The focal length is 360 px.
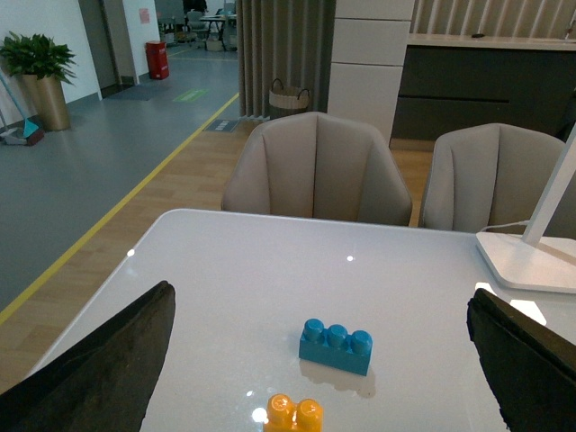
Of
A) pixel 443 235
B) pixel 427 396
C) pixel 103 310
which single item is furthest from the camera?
pixel 443 235

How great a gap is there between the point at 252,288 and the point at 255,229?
21.2 cm

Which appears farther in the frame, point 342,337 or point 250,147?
point 250,147

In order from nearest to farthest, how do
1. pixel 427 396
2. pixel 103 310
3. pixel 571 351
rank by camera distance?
1. pixel 571 351
2. pixel 427 396
3. pixel 103 310

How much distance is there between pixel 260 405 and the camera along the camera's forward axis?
0.442m

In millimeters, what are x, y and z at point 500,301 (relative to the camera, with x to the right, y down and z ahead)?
(55, 21, 91)

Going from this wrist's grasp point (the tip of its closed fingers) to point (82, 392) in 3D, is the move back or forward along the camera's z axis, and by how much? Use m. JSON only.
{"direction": "back", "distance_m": 0.039}

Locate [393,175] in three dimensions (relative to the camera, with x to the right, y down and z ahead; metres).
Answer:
(0.251, -0.105, 0.845)

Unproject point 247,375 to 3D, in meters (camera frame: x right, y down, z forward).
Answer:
(-0.053, 0.207, 0.477)

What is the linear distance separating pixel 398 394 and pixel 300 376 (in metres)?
0.127

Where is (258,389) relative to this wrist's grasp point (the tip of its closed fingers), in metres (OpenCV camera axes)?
(-0.045, 0.195, 0.358)

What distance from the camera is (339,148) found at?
0.858 m

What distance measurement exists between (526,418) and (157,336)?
0.085 metres

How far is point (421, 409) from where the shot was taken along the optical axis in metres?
0.434

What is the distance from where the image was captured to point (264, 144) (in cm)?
85.7

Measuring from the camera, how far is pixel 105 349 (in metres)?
0.071

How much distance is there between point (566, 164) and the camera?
2.052ft

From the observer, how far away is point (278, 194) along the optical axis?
0.896 meters

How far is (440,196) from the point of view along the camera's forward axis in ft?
2.777

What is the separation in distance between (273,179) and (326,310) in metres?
0.399

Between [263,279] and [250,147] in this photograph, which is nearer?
[263,279]

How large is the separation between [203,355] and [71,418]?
1.563 ft

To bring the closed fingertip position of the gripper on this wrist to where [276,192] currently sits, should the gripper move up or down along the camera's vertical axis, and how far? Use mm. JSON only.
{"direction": "up", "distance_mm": 92}

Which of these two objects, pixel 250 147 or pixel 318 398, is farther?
pixel 250 147

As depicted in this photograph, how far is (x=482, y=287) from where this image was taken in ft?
2.148

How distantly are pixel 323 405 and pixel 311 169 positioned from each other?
0.564m

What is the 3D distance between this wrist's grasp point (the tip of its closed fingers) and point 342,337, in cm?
38.5
